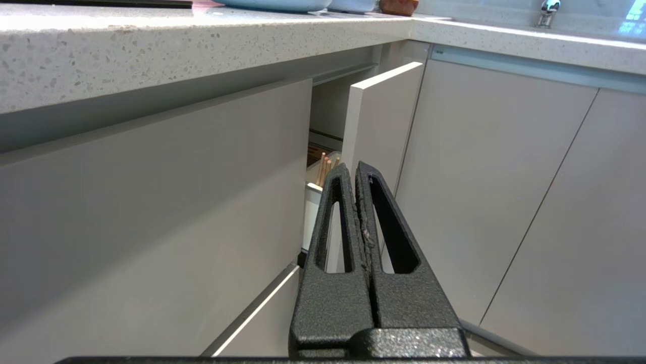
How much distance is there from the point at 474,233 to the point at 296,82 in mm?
628

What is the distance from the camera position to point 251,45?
0.299m

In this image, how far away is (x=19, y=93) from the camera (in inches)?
6.57

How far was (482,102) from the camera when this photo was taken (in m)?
0.687

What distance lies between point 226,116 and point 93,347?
0.800 feet

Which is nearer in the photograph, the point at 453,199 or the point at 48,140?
the point at 48,140

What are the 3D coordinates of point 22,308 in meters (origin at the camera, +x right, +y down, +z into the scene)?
(-0.207, 0.084, 0.225)

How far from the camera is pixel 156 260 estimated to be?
1.042ft

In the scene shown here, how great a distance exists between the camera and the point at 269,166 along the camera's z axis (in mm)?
439

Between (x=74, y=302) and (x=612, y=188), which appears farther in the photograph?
(x=612, y=188)

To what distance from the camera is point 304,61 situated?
439 millimetres

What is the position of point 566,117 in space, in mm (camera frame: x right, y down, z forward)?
(474, -135, 626)

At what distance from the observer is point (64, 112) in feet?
0.708

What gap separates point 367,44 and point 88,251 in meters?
0.475

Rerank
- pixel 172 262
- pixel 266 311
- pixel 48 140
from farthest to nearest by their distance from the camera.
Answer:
pixel 266 311 → pixel 172 262 → pixel 48 140

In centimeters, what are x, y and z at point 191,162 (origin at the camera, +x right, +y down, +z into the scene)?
(-12.7, -2.4, 31.6)

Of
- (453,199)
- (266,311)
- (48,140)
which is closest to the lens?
(48,140)

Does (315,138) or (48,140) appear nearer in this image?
(48,140)

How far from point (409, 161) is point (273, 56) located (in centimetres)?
56.7

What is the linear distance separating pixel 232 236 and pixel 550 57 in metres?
0.630

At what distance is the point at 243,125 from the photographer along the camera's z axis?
36.5 cm

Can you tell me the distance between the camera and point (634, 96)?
56.6cm
